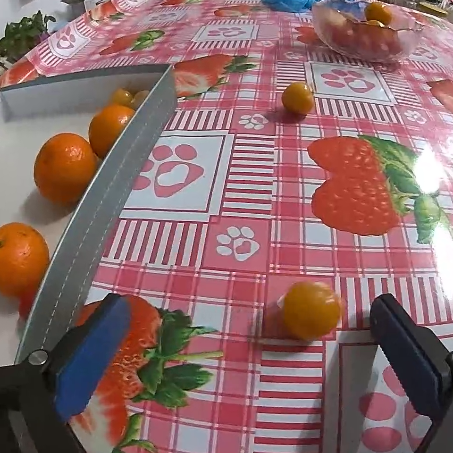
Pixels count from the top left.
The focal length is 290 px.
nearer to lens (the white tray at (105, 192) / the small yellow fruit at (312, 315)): the small yellow fruit
